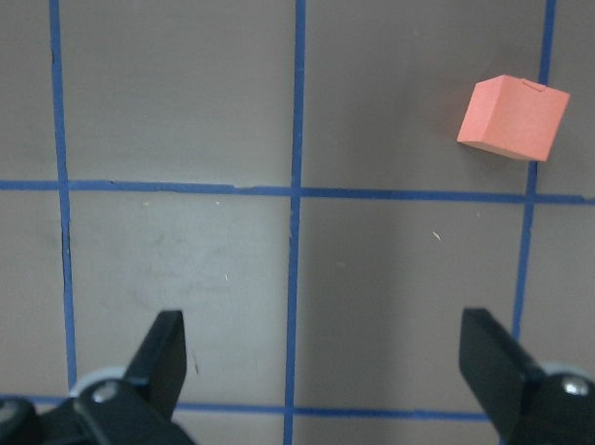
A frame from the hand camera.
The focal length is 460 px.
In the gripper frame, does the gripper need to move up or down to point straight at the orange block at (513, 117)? Up.
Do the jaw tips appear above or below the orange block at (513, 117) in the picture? Below.
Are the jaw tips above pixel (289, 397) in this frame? Yes.
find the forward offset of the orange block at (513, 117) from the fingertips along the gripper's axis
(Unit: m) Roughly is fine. 0.27 meters.
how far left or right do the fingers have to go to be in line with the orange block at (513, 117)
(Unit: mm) Right: 179 millimeters.
